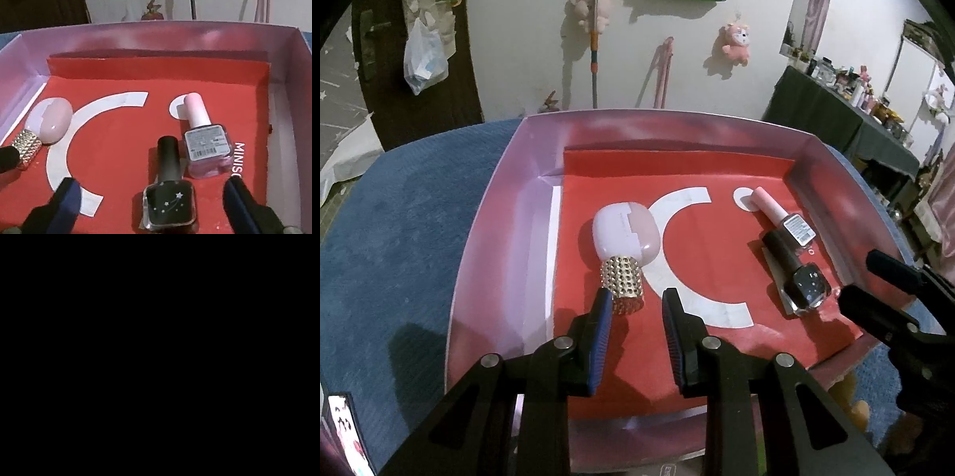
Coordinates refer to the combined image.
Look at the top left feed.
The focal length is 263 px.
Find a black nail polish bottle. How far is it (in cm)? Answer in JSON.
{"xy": [169, 194], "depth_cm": 16.3}
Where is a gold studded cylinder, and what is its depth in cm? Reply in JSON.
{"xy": [27, 142], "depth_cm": 22.1}
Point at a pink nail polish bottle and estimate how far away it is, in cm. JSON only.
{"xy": [204, 142], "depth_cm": 18.9}
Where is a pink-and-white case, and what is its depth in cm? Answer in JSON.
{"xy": [52, 122], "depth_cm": 23.3}
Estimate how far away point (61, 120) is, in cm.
24.0
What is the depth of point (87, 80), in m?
0.302
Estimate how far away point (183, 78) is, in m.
0.267
